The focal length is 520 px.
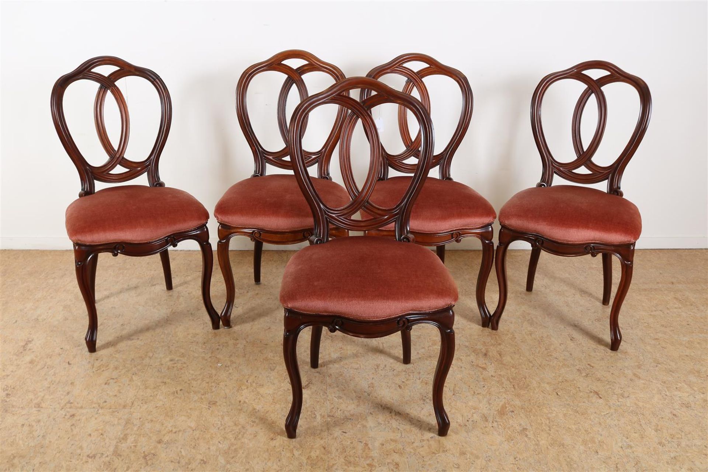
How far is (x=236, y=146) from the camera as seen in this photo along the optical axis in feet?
10.0

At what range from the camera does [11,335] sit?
232 cm

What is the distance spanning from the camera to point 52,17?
9.19 feet

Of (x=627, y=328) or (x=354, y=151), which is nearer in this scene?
(x=627, y=328)

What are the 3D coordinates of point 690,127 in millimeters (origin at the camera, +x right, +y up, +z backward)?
(2029, 655, -3125)

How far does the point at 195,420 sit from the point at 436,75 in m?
2.17

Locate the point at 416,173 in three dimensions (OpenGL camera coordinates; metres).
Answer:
(0.22, 0.22, -1.85)

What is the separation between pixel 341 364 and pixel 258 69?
4.69 ft

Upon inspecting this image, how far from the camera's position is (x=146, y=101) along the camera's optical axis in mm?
2939

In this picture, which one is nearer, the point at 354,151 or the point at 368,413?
the point at 368,413

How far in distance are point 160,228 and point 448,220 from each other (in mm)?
1196

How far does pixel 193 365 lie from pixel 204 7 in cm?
190

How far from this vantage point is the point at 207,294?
7.63 ft

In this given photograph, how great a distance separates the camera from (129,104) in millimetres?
2943

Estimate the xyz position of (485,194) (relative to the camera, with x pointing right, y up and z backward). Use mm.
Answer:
(814, 255, -3205)

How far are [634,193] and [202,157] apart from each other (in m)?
2.67

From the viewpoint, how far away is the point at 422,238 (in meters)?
2.21

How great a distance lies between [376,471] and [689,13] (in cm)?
299

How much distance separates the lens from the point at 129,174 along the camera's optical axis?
8.05 feet

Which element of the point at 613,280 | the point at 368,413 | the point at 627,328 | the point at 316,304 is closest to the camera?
the point at 316,304

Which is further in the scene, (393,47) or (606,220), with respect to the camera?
(393,47)

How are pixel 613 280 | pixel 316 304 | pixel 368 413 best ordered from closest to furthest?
pixel 316 304 < pixel 368 413 < pixel 613 280

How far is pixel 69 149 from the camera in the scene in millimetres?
2248
